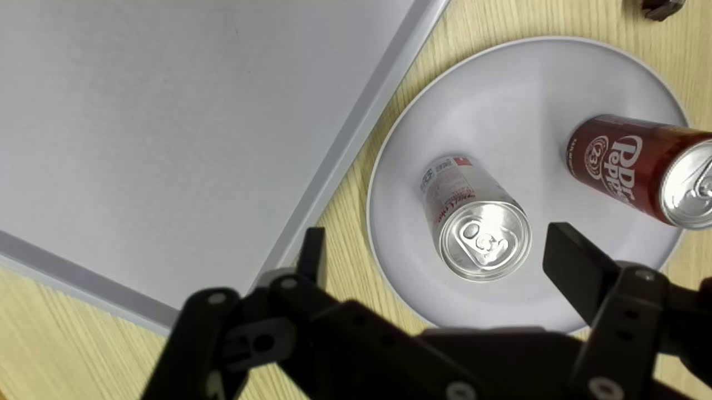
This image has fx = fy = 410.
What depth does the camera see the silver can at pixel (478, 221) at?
about 23.2 cm

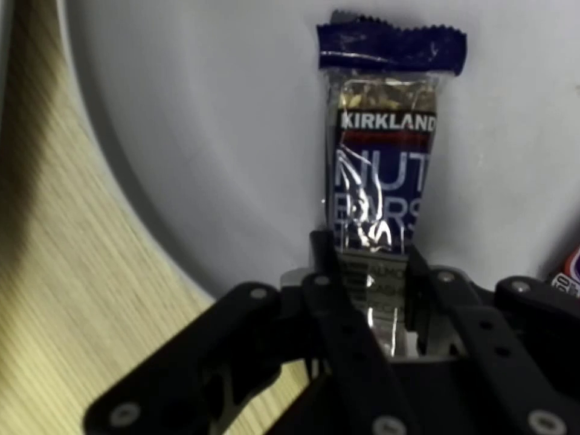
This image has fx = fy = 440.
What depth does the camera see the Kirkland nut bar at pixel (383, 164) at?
about 13.8 cm

